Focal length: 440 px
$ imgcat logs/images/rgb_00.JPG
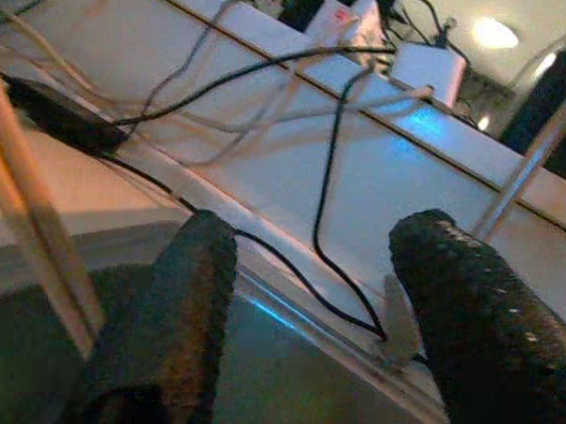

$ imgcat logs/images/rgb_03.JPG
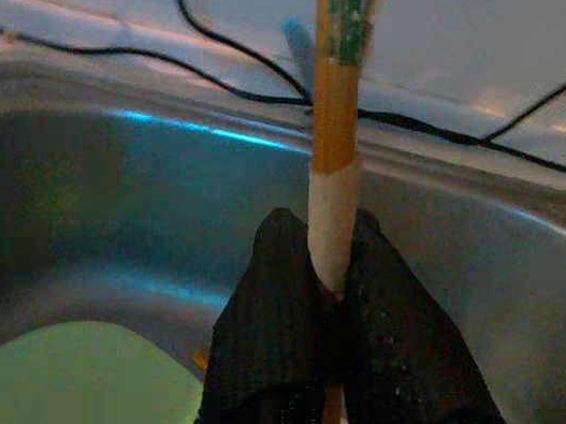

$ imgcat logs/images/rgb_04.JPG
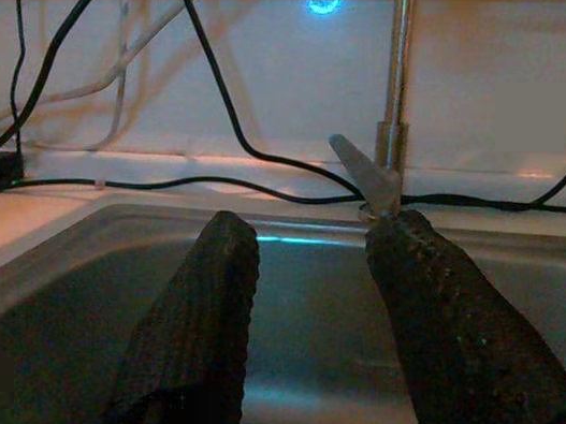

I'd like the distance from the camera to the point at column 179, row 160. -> 47.0 centimeters
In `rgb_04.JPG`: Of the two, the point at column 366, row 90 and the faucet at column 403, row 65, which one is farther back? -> the point at column 366, row 90
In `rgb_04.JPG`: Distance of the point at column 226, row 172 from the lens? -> 46.0 centimeters
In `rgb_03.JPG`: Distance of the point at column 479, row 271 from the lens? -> 34.0 centimeters
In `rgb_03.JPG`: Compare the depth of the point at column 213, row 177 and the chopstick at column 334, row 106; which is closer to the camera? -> the chopstick at column 334, row 106
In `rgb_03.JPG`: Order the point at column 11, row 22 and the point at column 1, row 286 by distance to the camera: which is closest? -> the point at column 1, row 286
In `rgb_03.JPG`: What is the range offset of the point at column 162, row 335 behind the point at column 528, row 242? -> 4.8 centimeters
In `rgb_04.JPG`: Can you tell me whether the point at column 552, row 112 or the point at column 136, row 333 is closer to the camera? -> the point at column 136, row 333
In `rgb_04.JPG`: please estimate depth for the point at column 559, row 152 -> 40.4 centimeters
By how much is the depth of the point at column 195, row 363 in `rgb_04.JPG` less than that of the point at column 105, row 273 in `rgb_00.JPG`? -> 26.9 centimeters
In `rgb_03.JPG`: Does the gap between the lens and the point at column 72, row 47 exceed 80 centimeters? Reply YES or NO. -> NO
